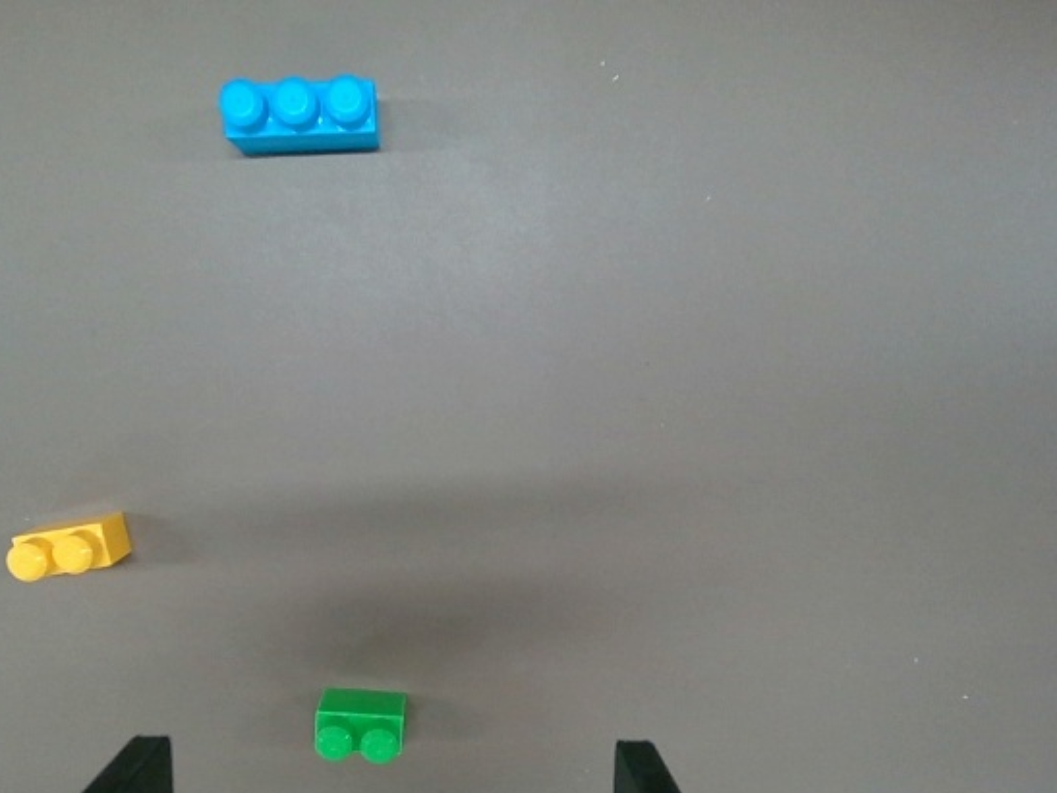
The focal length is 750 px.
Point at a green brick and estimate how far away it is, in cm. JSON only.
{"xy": [354, 720], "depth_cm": 53.2}
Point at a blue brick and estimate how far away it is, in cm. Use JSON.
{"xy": [290, 117], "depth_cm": 45.1}
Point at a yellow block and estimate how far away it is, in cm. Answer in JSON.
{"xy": [80, 546], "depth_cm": 49.4}
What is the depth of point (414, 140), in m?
0.501
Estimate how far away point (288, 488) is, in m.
0.541
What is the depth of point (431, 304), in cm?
52.1
